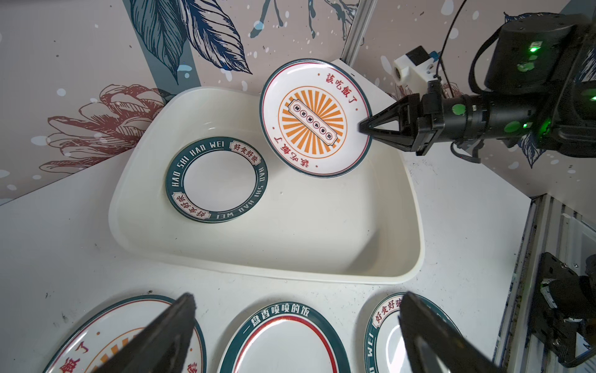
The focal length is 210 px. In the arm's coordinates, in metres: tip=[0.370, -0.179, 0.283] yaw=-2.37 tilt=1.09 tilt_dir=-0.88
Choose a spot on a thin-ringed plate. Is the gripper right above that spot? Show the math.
Thin-ringed plate: at (286, 339)
Spot straight below the gripper: (266, 331)
Gap right in the image ≈ 0.030 m
Gap up in the image ≈ -0.009 m
Image right, in the arm's axes = (cos(yaw), sin(yaw)) = (cos(-2.37), sin(-2.37)) = (-0.717, -0.697)
Image up, in the arm's axes = (-sin(yaw), cos(yaw)) = (0.697, -0.717)
Move = gap right * image right + gap up * image up = 0.030 * (-0.717, -0.697) + (-0.009) * (0.697, -0.717) = (-0.028, -0.014) m
Target = tip + move = (0.370, -0.179) + (-0.028, -0.014) = (0.342, -0.193) m
Distance to move = sqrt((-0.028)^2 + (-0.014)^2) = 0.031 m
Lined up (within 0.02 m)? 0.031 >= 0.02, so no
